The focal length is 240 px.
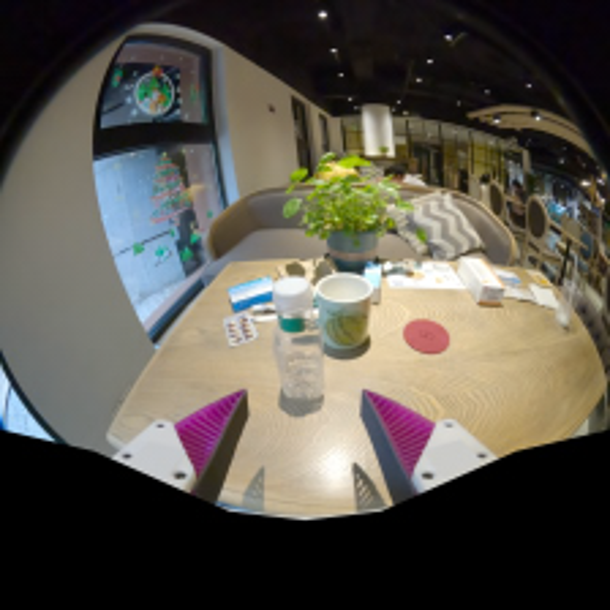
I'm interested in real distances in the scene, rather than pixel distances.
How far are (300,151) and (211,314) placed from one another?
3971 mm

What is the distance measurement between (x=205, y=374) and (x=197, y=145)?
63.42 inches

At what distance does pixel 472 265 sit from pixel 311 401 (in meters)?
0.502

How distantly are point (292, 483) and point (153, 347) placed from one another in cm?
92.6

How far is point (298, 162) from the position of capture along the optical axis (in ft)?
10.553

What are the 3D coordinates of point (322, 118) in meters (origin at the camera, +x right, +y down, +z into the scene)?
(0.405, -4.350, 4.289)

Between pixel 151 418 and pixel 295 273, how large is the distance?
1.381ft

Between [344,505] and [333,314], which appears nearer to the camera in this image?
[344,505]

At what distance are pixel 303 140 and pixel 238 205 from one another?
3.164m

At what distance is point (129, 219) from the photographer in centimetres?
83.8

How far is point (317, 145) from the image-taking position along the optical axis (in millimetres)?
4013

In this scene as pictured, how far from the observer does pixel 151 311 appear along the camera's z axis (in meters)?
1.058

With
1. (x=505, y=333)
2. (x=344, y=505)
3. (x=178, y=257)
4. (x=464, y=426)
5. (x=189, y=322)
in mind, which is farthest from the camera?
(x=178, y=257)

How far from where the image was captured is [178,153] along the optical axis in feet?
3.556

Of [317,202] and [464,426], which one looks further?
[317,202]

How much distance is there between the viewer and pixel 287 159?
2720 millimetres

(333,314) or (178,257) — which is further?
(178,257)

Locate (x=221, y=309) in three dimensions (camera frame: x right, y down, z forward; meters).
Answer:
(-0.188, 0.011, 0.516)

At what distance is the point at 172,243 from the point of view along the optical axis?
1.205 m

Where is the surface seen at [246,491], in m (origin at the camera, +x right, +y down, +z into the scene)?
(-0.065, 0.208, 0.195)

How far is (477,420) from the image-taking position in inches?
8.80

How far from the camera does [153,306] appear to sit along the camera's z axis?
3.548 feet

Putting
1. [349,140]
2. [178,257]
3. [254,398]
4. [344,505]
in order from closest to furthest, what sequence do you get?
[344,505]
[254,398]
[178,257]
[349,140]
